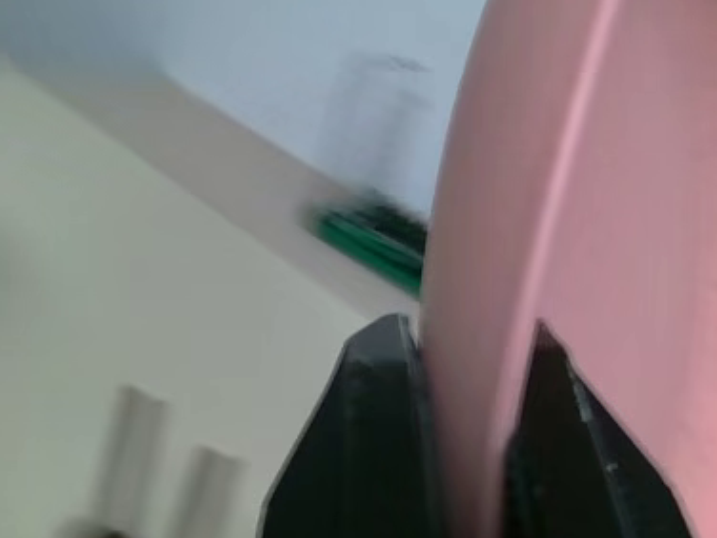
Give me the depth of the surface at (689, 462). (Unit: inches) I'd say 7 in.
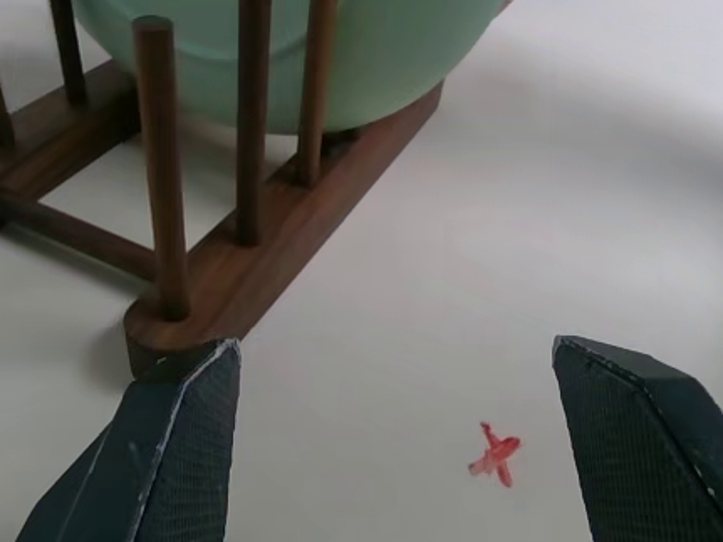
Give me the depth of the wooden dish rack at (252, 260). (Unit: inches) I'd say 8 in.
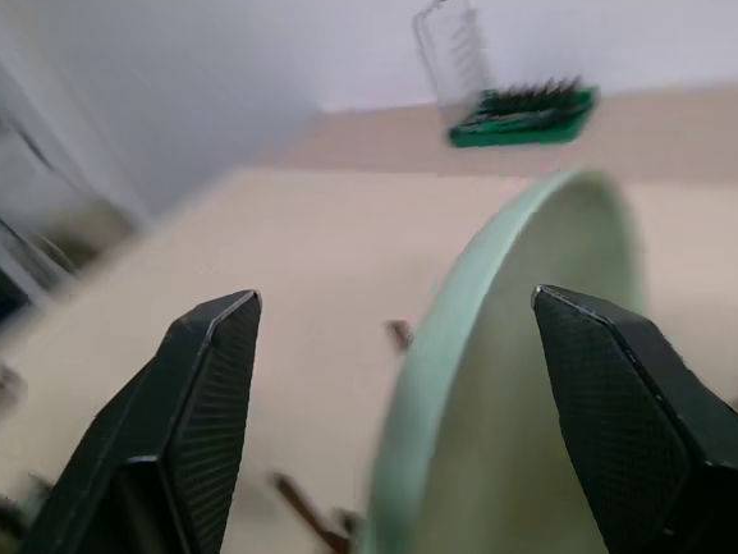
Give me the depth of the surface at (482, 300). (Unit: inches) I'd say 4 in.
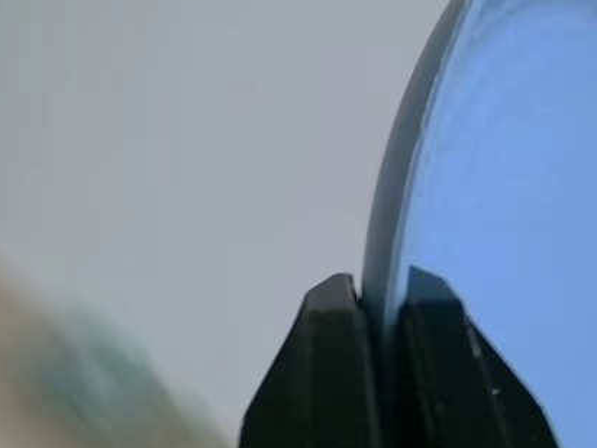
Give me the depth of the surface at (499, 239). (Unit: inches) I'd say 5 in.
